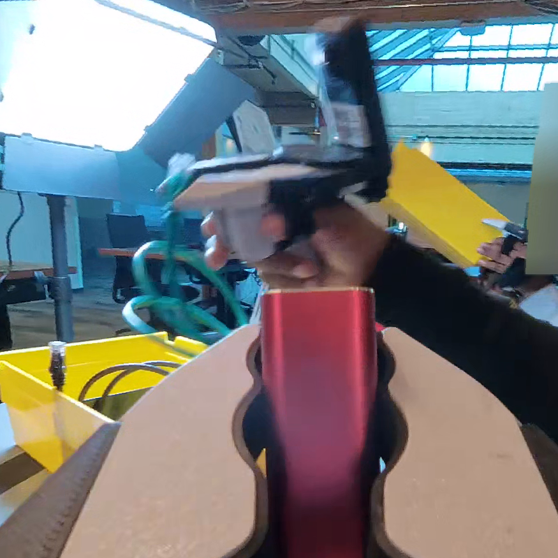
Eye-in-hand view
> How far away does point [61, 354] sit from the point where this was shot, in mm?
451 mm
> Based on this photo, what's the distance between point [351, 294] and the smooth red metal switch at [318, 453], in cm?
3.1 cm
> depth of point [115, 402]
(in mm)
508 mm
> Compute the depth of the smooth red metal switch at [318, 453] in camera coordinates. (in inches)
3.7 in
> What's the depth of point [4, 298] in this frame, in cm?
218.6 cm
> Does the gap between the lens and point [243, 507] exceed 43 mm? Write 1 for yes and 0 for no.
1
